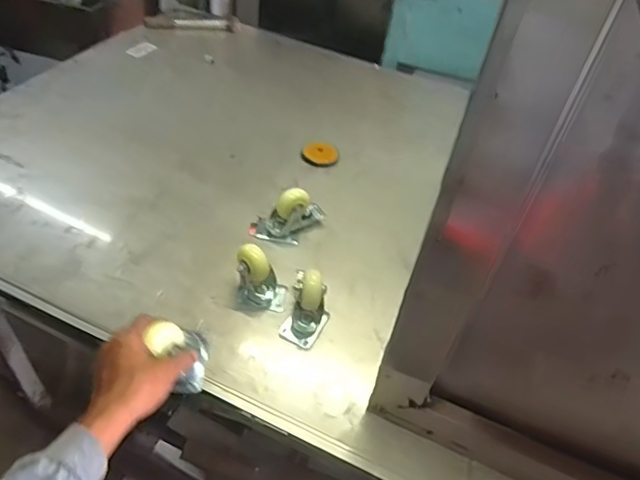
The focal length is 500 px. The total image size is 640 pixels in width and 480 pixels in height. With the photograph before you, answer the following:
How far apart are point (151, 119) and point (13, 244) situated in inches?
16.88

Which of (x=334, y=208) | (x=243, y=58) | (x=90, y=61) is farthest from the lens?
(x=243, y=58)

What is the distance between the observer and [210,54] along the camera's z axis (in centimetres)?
139.9

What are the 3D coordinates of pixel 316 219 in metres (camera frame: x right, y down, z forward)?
(-0.008, -0.043, 1.066)

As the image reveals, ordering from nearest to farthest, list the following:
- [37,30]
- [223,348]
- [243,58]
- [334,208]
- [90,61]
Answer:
[223,348] < [334,208] < [90,61] < [243,58] < [37,30]

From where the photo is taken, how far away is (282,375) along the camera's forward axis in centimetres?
83.2

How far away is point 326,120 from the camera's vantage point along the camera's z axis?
1324mm

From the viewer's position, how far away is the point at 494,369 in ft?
2.19

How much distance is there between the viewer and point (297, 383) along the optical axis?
0.82 metres

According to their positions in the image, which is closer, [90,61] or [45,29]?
[90,61]

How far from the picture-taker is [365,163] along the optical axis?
122.5cm

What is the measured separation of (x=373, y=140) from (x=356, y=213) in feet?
0.90

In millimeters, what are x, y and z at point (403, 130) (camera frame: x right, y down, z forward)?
(221, -290, 1334)

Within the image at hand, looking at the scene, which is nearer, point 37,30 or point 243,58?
point 243,58

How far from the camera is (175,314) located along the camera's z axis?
2.912ft

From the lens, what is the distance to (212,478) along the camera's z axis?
138.3 cm

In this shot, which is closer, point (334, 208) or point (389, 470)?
point (389, 470)

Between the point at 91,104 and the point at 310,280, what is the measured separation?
0.72 meters

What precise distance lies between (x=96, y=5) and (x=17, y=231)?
3.673 feet

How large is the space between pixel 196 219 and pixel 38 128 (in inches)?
17.39

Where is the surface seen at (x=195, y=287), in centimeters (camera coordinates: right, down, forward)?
(-22.6, 8.6, 91.7)

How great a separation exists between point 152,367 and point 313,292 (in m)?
0.35

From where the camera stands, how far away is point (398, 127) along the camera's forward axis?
1342 millimetres
